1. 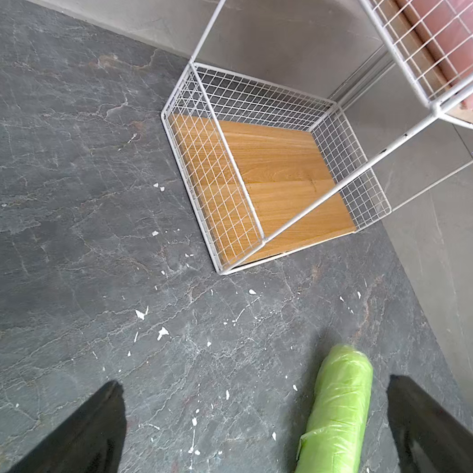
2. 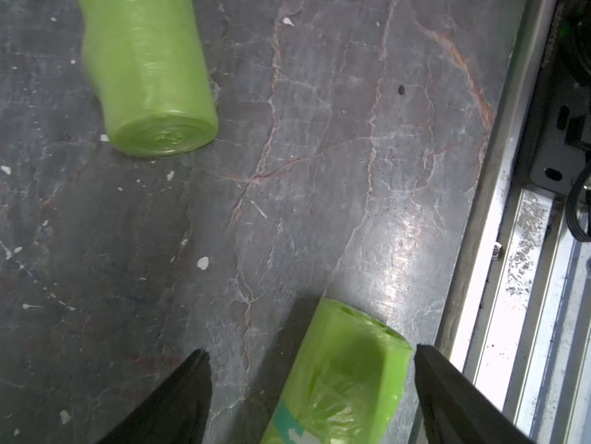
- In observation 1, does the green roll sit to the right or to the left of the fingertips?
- Right
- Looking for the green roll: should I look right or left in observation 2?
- Left
